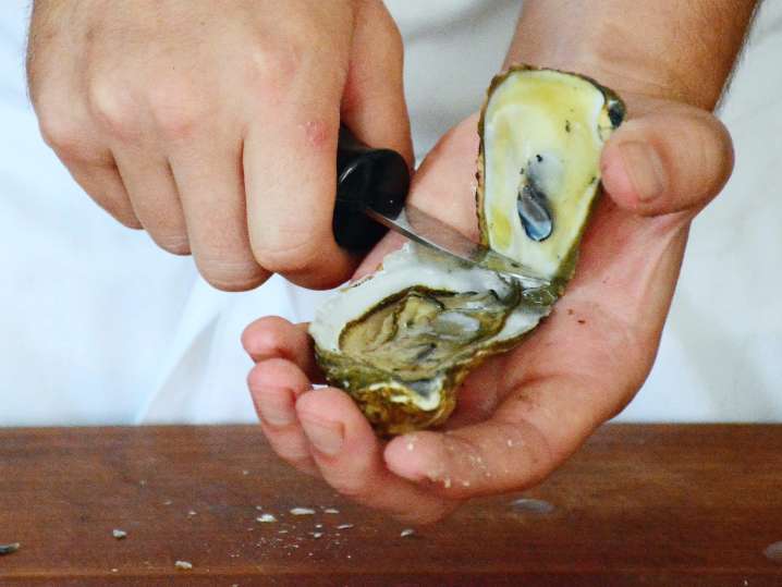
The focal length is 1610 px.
Input: width of the oyster knife in cm? Number only.
Output: 3
